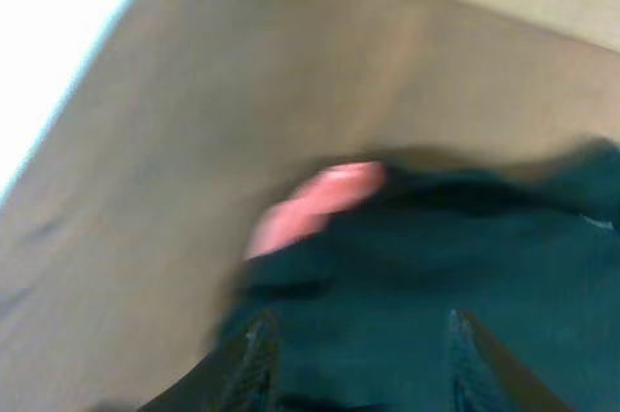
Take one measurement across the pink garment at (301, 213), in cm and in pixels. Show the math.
Physical size ≈ 13.7 cm
Edge pixels: (248, 250), (376, 162)
Apparent size = √((376 - 248)² + (250 - 162)²) = 155 px
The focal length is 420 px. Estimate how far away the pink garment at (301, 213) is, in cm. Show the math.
Distance from the camera = focal length · physical size / apparent size = 420 · 13.7 / 155 = 37.1 cm
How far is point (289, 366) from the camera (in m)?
0.32
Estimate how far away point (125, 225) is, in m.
0.40
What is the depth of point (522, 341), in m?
0.30
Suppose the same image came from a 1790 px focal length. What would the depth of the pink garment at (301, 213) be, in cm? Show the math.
Distance from the camera = focal length · physical size / apparent size = 1790 · 13.7 / 155 = 158.2 cm
